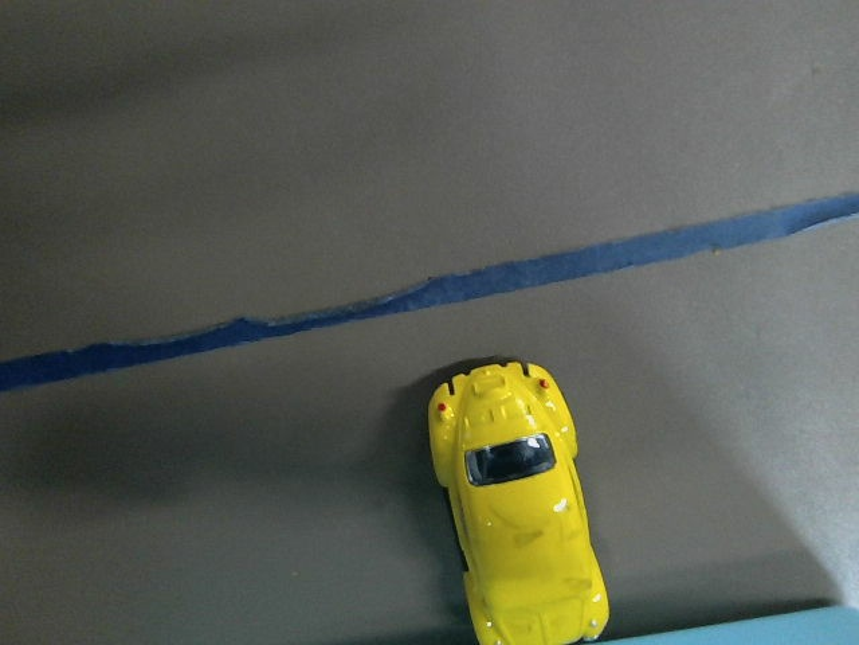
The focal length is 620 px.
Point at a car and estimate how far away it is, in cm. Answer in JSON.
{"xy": [502, 430], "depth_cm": 18.6}
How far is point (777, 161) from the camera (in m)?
0.195
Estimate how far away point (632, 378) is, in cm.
21.3
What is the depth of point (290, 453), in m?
0.215
